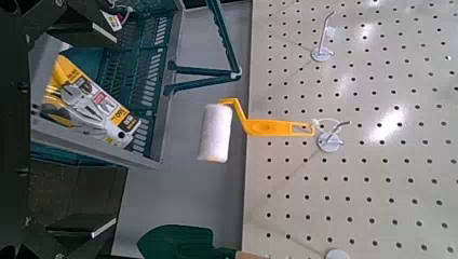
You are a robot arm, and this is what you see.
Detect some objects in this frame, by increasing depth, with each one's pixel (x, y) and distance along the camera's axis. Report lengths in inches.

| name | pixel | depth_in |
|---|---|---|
| pliers set package | [71, 99] | 11.5 |
| yellow paint roller | [216, 121] | 12.8 |
| metal pegboard hook | [327, 141] | 14.7 |
| green plastic basket | [132, 73] | 15.6 |
| metal pegboard hook | [321, 53] | 17.0 |

